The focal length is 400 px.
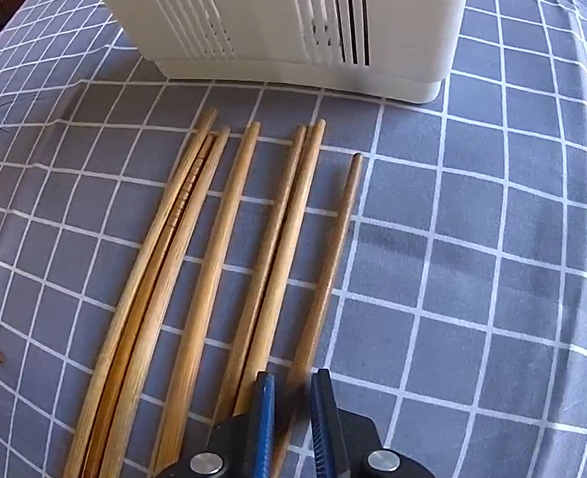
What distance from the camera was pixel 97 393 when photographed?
0.13 meters

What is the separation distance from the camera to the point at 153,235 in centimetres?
14.7

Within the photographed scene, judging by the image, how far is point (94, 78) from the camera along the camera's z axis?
19.5 centimetres

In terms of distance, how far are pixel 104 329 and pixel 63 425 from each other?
47 millimetres

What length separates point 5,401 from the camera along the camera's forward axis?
0.458 feet

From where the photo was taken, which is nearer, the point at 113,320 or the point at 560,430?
the point at 560,430

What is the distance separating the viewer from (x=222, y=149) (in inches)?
6.18

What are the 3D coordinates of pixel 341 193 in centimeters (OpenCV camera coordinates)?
(1.7, -1.7, 14.4)

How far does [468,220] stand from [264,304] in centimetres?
7.8

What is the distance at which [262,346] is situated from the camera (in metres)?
0.13

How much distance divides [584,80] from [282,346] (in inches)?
7.30

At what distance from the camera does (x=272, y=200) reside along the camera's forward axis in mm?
148

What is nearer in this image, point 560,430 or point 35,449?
point 560,430

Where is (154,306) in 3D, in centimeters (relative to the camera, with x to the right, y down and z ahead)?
(-5.1, 2.4, 13.8)

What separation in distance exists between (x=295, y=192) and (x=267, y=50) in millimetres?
58

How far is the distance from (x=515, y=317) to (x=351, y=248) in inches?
2.45

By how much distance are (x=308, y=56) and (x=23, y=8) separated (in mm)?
326

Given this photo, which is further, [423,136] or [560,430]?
[423,136]

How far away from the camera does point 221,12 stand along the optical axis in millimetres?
128

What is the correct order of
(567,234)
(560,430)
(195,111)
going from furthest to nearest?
(195,111) → (567,234) → (560,430)

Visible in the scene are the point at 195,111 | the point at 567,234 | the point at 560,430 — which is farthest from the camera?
the point at 195,111

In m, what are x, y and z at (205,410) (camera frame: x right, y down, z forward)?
(-0.030, 0.058, 0.126)

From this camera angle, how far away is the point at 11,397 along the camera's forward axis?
0.459 feet
